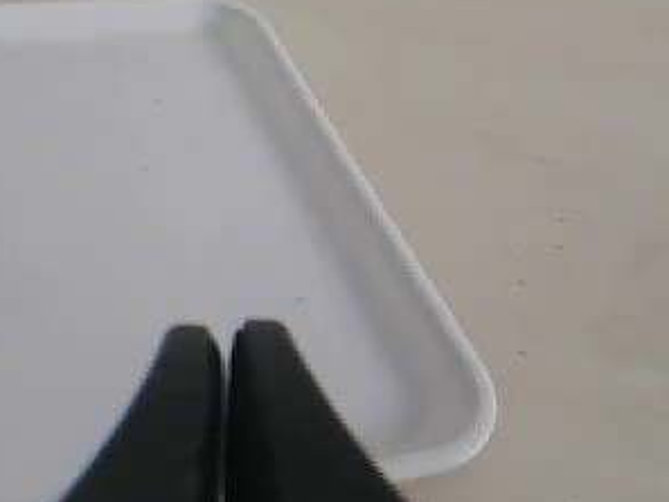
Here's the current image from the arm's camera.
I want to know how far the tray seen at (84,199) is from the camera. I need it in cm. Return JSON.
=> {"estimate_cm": 40.3}
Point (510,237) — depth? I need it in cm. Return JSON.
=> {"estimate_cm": 43.6}
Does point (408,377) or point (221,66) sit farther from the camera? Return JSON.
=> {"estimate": "point (221,66)"}
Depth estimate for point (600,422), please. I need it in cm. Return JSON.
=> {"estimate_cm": 37.7}
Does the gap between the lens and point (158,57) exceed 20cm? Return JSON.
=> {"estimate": true}
